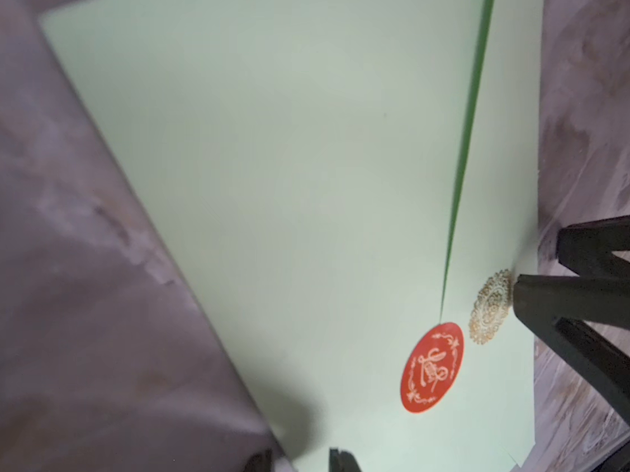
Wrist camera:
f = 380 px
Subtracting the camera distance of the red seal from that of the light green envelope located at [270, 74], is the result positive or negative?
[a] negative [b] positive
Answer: a
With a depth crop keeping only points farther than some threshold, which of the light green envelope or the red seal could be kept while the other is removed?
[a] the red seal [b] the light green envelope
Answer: a
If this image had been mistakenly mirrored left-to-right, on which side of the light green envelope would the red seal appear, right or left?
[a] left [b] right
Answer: a
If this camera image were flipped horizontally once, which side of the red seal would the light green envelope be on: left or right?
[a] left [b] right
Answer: b
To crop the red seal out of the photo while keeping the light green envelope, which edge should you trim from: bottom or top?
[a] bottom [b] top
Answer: a
